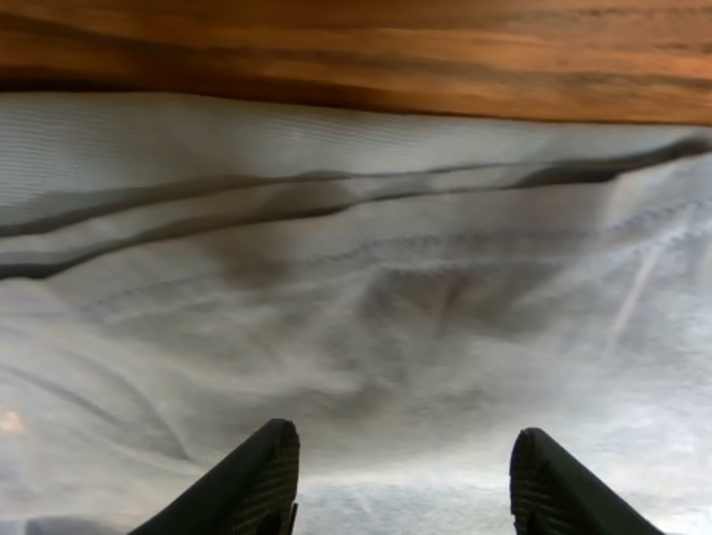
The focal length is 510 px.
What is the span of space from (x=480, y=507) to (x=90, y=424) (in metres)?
0.110

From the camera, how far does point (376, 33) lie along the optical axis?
9.2cm

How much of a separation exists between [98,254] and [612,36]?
0.378ft

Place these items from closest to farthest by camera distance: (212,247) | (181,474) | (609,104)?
1. (609,104)
2. (212,247)
3. (181,474)

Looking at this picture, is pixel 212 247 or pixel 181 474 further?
pixel 181 474

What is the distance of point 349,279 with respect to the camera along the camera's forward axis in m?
0.115

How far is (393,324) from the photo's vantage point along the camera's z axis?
118 millimetres

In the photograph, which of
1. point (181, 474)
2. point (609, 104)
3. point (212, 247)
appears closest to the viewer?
point (609, 104)

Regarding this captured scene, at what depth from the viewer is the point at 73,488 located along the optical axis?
152mm

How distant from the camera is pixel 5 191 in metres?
0.116

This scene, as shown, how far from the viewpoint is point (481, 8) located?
87 millimetres

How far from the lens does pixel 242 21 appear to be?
9.3 centimetres

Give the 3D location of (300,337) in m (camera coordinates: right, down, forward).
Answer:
(-0.012, 0.016, 0.120)

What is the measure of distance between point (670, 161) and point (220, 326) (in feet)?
0.339

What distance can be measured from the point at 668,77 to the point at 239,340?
105mm

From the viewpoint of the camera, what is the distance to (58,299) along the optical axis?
124 millimetres

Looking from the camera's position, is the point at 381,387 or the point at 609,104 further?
the point at 381,387

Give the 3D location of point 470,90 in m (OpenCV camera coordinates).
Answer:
(0.022, -0.034, 0.096)

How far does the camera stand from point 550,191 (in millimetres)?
103

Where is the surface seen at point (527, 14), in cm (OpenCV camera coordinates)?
(3.0, -4.5, 8.7)

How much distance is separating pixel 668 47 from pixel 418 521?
14.0cm

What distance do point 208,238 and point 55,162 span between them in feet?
0.110
